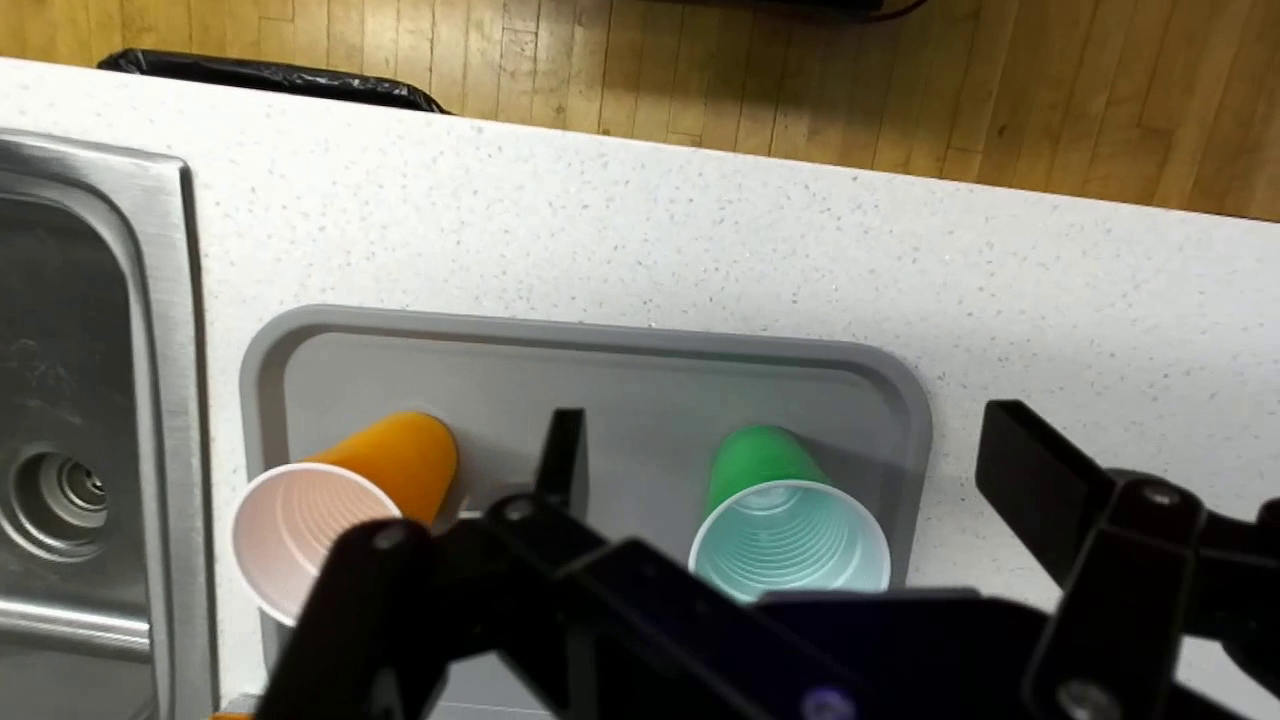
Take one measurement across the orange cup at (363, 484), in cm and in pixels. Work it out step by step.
Actual size: about 13.7 cm
Edges: (241, 575), (444, 425)
Size in the image = sqrt((444 - 241)^2 + (575 - 425)^2) = 252 px
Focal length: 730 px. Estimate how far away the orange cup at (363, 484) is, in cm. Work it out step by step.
Depth = focal length * actual size / size in the image = 730 * 13.7 / 252 = 39.7 cm
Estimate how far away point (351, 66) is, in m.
1.17
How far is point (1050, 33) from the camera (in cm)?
112.4
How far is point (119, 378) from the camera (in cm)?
54.7
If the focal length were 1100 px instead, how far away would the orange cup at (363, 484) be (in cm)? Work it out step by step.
Depth = focal length * actual size / size in the image = 1100 * 13.7 / 252 = 59.8 cm
